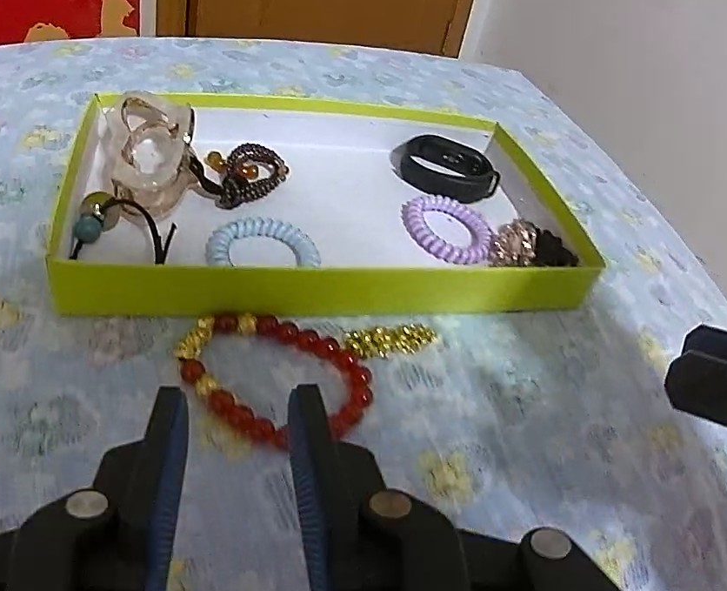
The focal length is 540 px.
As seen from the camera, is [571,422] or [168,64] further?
[168,64]

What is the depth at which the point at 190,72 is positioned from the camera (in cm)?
38.4

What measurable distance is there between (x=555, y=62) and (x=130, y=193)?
1386mm

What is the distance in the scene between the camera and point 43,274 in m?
0.214

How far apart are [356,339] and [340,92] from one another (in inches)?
9.94

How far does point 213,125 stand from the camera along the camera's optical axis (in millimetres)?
311

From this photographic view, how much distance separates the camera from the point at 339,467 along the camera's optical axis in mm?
92

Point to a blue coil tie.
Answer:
[263, 246]

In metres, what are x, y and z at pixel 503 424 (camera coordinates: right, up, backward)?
(0.064, -0.056, -0.228)

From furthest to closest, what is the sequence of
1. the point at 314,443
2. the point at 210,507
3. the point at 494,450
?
the point at 494,450 > the point at 210,507 > the point at 314,443

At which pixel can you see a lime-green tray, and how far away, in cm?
[322, 290], 22.7 cm

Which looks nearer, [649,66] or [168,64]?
[168,64]

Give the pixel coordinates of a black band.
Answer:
(448, 166)

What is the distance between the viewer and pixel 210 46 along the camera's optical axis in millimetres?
432

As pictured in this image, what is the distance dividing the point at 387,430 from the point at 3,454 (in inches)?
5.80

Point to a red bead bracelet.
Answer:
(287, 379)

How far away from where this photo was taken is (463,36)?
1.443 m

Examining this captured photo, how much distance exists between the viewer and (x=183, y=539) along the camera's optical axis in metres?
0.158

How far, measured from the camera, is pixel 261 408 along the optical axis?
0.202 metres

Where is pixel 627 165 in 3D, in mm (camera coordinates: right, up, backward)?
(700, 311, -1240)

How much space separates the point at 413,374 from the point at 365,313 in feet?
0.120

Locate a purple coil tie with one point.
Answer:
(448, 229)
